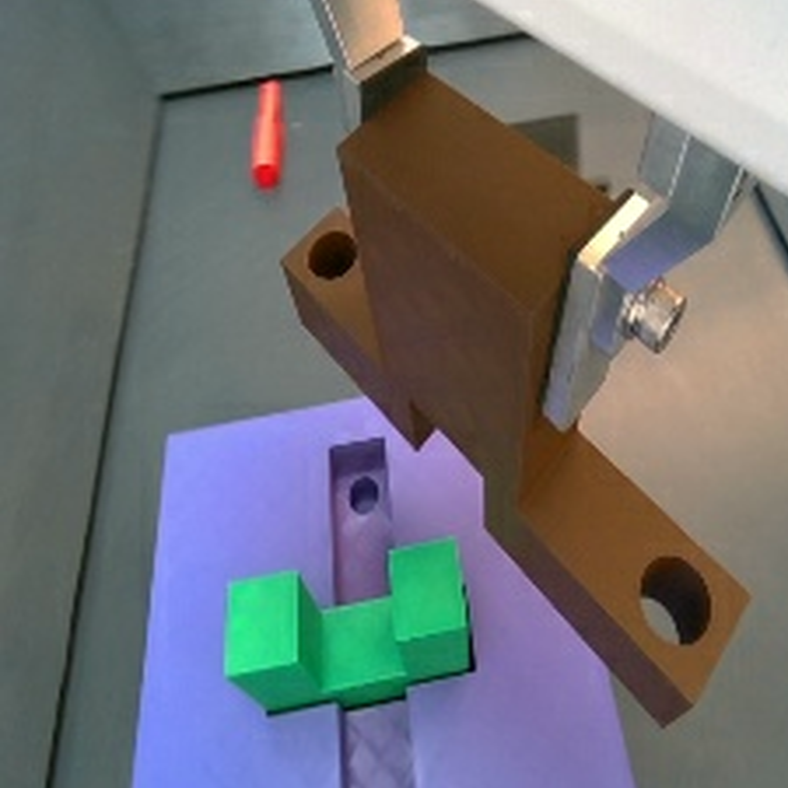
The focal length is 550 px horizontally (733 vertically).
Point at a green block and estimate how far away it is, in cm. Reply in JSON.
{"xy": [432, 618], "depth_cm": 22.7}
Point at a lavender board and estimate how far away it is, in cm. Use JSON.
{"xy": [520, 754], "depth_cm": 25.4}
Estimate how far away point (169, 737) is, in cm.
26.3
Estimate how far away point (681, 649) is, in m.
0.163
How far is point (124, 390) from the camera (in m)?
0.417
